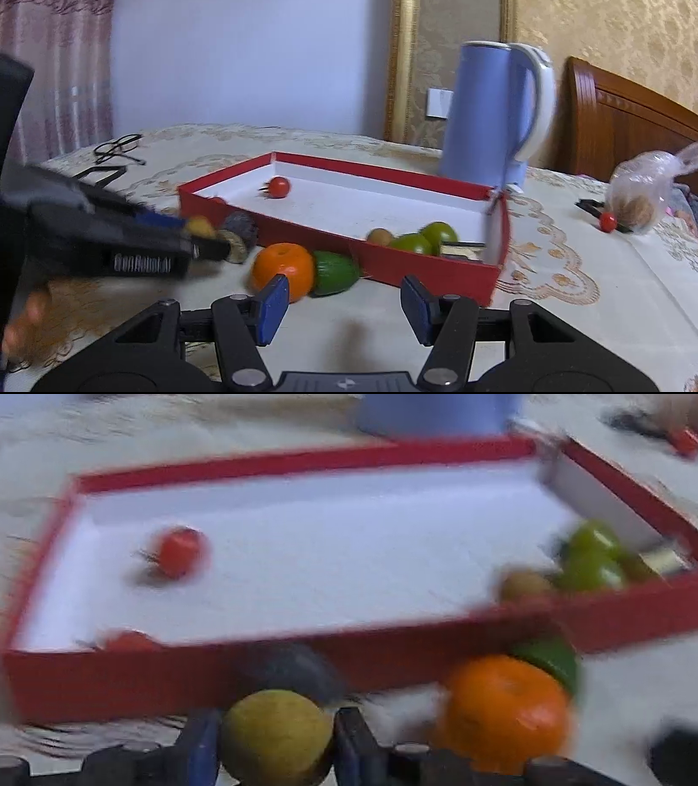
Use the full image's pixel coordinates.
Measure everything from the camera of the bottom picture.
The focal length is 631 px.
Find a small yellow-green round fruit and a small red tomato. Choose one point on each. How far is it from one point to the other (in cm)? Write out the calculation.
Small yellow-green round fruit: pixel (277, 744), depth ≈ 13.1 cm
Small red tomato: pixel (179, 550), depth ≈ 29.7 cm
Gap across the image ≈ 6.6 cm
Depth gap = 29.7 - 13.1 = 16.6 cm
Distance = √(gap across the image² + depth gap²) = √(6.6² + 16.6²) = 17.9 cm
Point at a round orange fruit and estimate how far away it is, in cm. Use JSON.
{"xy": [505, 713], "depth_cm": 16.5}
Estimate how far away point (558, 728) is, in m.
0.16
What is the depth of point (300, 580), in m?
0.30
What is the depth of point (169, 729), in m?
0.22
